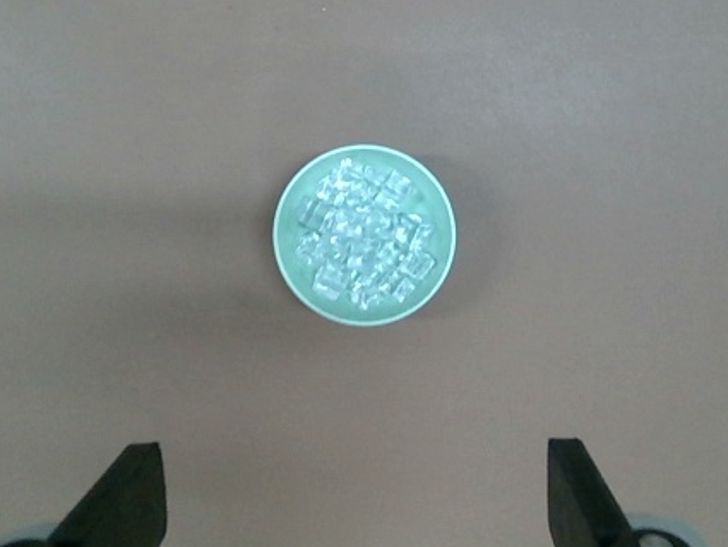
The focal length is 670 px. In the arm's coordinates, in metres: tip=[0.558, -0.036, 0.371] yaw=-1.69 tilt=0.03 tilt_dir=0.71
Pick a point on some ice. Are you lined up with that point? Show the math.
Ice: at (365, 234)
Going straight down, the gripper lands at: (392, 244)
Error right in the image ≈ -0.020 m
Error up in the image ≈ 0.009 m
Image right, in the arm's axes = (cos(yaw), sin(yaw)) = (cos(-1.69), sin(-1.69)) = (-0.119, -0.993)
Image up, in the arm's axes = (-sin(yaw), cos(yaw)) = (0.993, -0.119)
Move = error right · image right + error up · image up = -0.020 · (-0.119, -0.993) + 0.009 · (0.993, -0.119) = (0.011, 0.019) m
Goal = tip + move = (0.558, -0.036) + (0.011, 0.019) = (0.569, -0.017) m
Distance to move = √(0.011² + 0.019²) = 0.022 m
Lined up (within 0.02 m)? 0.022 ≥ 0.02, so no
